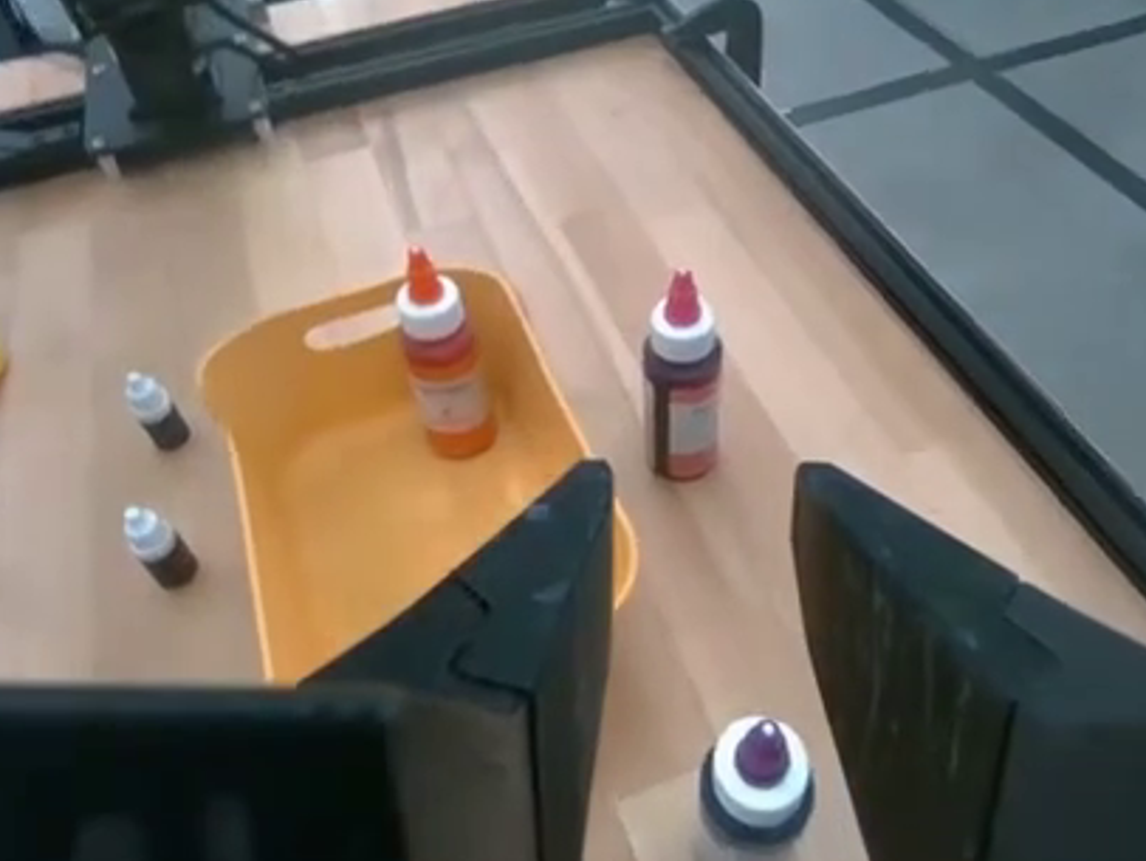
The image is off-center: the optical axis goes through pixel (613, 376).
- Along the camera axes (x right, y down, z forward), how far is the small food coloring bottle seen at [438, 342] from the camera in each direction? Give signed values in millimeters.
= [-74, -11, 403]
